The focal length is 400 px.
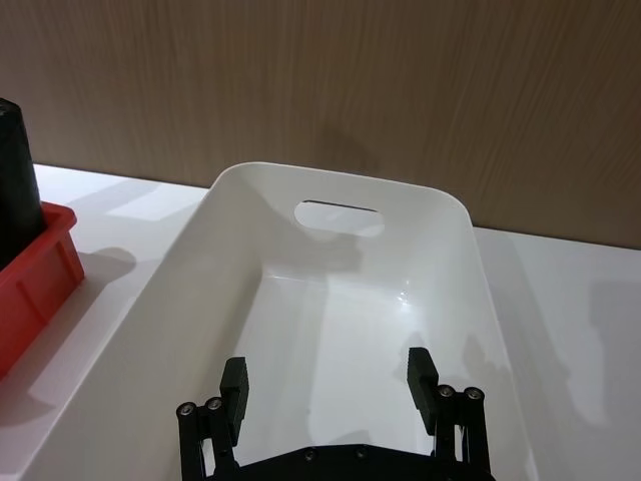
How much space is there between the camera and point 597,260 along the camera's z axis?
456 mm

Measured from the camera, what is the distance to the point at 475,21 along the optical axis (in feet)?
1.14

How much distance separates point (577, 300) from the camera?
15.90 inches

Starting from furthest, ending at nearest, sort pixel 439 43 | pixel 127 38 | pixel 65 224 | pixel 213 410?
pixel 127 38 → pixel 439 43 → pixel 65 224 → pixel 213 410

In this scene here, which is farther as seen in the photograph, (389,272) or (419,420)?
(389,272)

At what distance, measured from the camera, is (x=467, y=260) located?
0.923ft

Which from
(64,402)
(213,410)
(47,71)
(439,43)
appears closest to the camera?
(213,410)

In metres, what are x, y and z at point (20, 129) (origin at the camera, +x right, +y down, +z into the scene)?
(-0.204, -0.076, 0.266)

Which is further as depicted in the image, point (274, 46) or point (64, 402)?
point (274, 46)

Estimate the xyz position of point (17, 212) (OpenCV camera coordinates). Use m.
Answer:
(-0.223, -0.021, 0.289)

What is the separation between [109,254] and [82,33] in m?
0.23

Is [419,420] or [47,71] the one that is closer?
[419,420]

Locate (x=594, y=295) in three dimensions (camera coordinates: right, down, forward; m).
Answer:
(0.290, 0.057, 0.411)

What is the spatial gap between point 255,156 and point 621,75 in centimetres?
37.3

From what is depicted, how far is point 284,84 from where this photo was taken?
0.41m

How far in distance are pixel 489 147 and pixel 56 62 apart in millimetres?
477

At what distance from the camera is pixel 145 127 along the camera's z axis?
461 mm

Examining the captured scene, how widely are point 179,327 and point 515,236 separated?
40.2 centimetres

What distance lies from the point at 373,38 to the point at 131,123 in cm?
29.1

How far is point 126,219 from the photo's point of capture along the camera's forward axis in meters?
0.44

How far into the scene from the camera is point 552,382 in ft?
1.08

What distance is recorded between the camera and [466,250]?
0.934 feet

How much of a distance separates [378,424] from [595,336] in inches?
9.35
